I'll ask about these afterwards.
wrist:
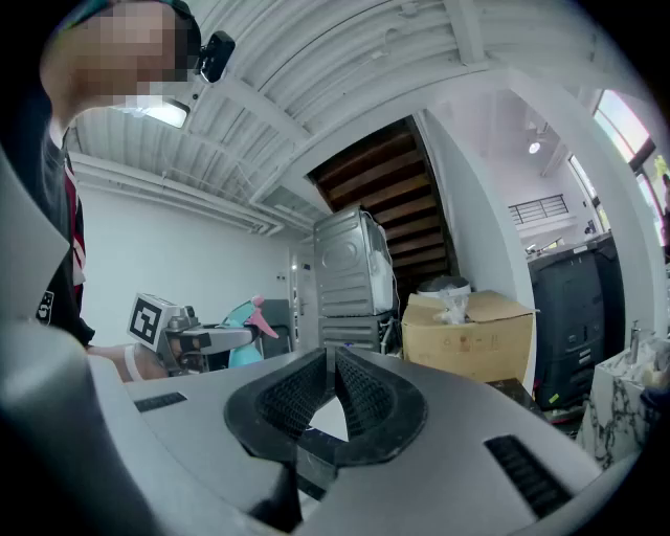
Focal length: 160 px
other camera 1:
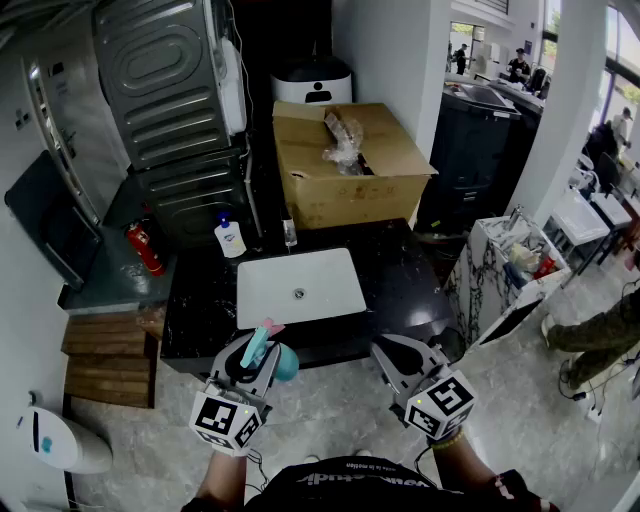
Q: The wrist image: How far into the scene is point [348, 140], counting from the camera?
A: That's 1.26 m.
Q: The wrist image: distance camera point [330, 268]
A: 1.27 m.
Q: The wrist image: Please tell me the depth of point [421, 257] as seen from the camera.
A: Its depth is about 2.28 m.
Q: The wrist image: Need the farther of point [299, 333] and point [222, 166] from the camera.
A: Point [299, 333] is further.
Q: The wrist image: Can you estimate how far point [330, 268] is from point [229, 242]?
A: Roughly 1.81 m in a straight line.
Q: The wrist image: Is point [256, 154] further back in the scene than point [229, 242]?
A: nope
